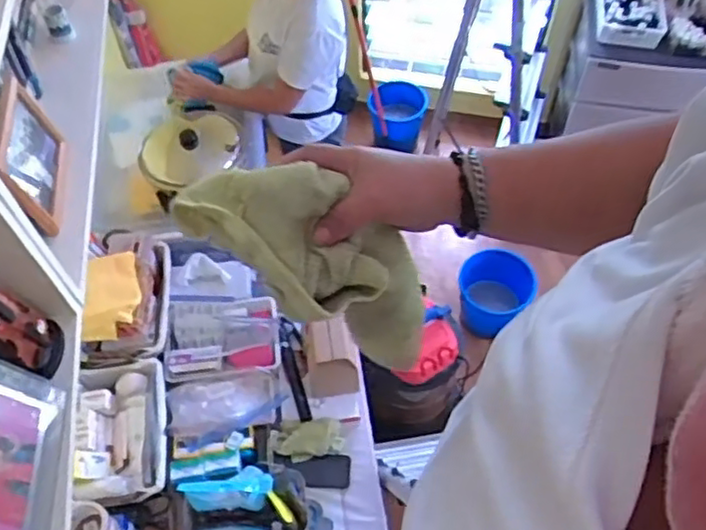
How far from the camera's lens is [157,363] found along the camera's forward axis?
1.643 metres

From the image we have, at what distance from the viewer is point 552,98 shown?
267.6cm

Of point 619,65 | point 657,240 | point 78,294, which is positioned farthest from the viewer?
point 619,65

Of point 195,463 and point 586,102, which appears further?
point 586,102

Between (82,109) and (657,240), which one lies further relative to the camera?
(82,109)

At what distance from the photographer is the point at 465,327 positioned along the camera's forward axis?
2.537 meters

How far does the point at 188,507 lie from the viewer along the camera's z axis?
1.482m

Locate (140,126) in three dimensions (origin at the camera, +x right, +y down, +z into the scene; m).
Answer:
(-0.622, -0.406, 1.994)

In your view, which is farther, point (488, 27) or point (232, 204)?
point (488, 27)

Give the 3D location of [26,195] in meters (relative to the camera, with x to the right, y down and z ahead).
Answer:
(-0.461, -0.098, 0.960)

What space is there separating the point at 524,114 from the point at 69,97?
1502mm

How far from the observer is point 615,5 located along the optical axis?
226.0cm

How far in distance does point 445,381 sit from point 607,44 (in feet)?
3.969

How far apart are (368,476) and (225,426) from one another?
356 millimetres

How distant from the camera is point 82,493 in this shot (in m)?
1.462

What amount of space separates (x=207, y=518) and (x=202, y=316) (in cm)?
50.5

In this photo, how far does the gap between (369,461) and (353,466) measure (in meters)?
0.040

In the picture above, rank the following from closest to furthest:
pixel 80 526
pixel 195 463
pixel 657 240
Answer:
1. pixel 657 240
2. pixel 80 526
3. pixel 195 463

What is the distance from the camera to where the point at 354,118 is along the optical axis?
2.903m

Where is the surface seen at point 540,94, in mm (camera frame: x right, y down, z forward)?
(725, -659, 2630)

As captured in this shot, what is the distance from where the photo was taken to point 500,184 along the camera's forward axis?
455 mm

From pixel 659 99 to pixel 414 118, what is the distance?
1.005 meters

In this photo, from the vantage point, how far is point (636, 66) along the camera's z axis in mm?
2227
